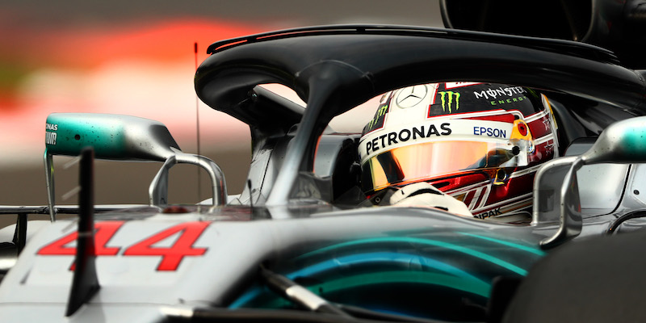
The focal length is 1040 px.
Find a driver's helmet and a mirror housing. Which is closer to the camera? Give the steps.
Driver's helmet: pixel (462, 144), depth ≈ 175.7 cm
Mirror housing: pixel (121, 148), depth ≈ 151.8 cm
Compare the depths: 151.8 < 175.7
Closer to the camera: mirror housing
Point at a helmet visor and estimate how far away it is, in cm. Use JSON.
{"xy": [439, 160], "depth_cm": 174.7}
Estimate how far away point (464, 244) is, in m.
1.246
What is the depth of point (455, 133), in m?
1.763
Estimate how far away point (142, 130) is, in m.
1.525
